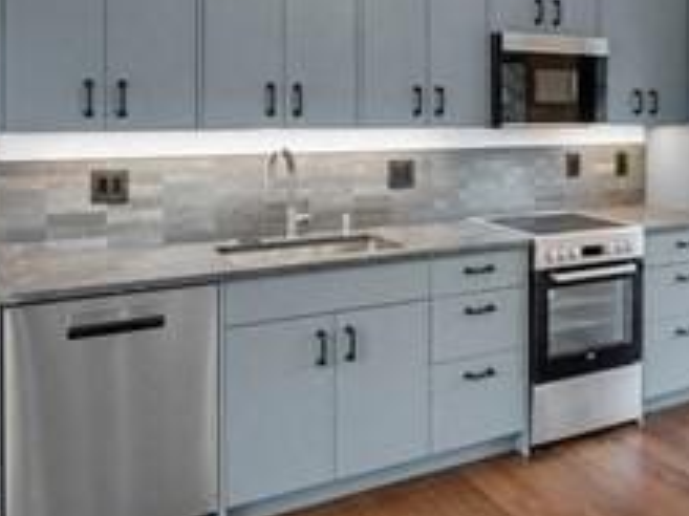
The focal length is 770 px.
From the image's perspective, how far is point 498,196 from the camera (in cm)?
408

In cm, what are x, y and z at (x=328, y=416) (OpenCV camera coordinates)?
(-2, 56, 315)

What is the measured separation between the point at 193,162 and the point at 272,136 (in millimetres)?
351

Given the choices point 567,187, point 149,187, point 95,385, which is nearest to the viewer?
point 95,385

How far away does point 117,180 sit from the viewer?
340 centimetres

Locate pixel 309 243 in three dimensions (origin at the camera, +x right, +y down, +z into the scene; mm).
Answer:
(-118, -88, 3484)

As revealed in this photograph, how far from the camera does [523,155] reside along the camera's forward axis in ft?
13.5

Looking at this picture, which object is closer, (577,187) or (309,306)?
(309,306)

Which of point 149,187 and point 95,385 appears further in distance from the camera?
point 149,187

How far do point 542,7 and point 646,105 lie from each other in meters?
0.83

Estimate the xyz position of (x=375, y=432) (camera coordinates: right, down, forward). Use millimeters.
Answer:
(160, 648, 3230)

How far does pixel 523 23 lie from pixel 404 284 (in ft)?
4.67

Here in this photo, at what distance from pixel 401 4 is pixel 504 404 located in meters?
1.80

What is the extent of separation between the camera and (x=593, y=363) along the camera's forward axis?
3.55m

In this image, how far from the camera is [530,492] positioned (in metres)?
3.25

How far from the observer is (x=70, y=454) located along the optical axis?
2.87 metres

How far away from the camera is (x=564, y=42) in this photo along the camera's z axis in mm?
3559

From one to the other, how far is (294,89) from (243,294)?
2.86ft

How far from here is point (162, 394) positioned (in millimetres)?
2934

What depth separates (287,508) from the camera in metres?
3.26

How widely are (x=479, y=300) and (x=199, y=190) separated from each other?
1.30m

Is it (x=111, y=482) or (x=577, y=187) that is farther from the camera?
(x=577, y=187)

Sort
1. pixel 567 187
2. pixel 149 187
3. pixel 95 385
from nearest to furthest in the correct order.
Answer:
pixel 95 385
pixel 149 187
pixel 567 187
